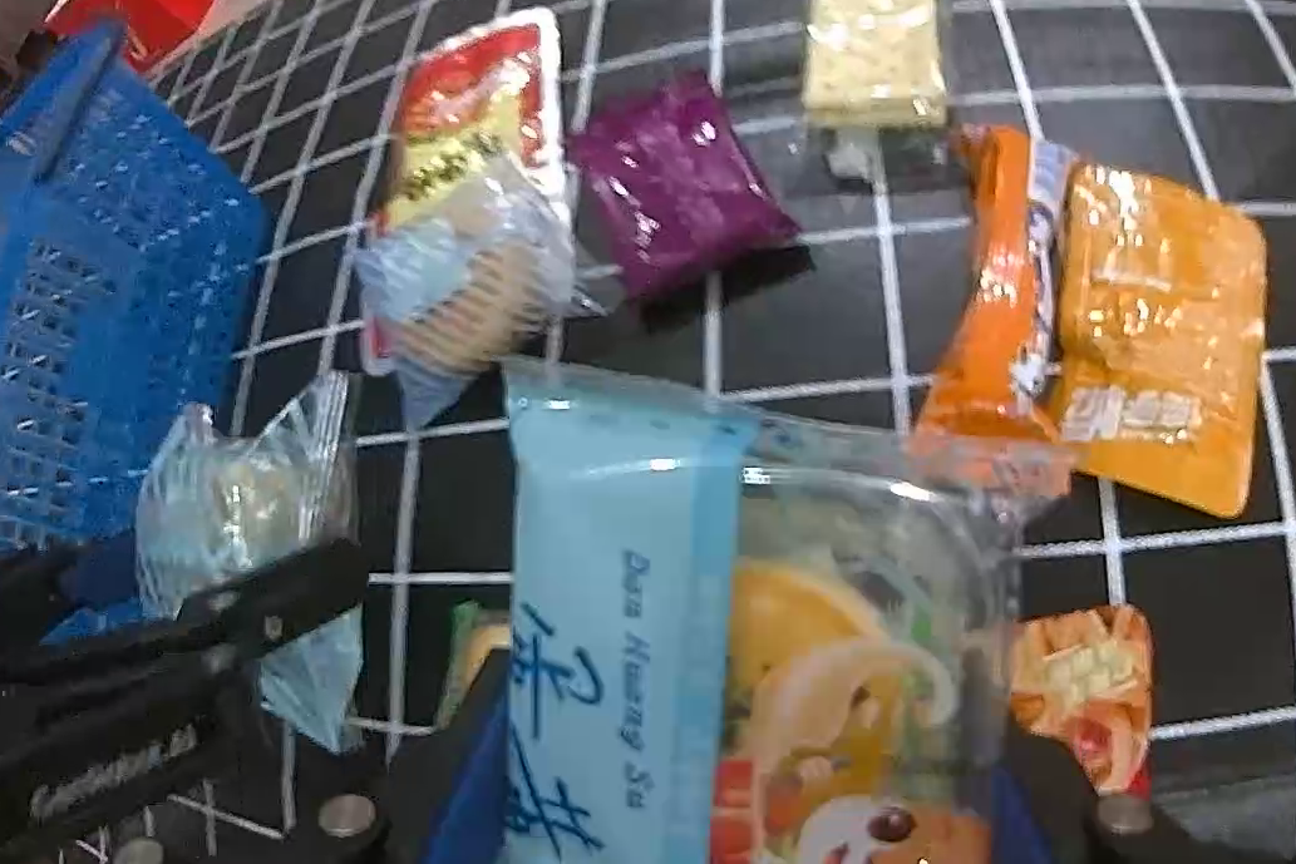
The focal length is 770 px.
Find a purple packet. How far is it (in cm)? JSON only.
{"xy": [675, 197], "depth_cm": 22.3}
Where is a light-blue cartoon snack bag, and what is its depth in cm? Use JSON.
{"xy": [744, 705], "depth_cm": 9.1}
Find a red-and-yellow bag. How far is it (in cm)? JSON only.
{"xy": [481, 115], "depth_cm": 25.2}
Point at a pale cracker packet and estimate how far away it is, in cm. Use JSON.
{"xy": [876, 40], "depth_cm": 21.0}
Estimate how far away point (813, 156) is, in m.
0.223
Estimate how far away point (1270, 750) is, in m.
0.145
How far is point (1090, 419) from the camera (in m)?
0.172
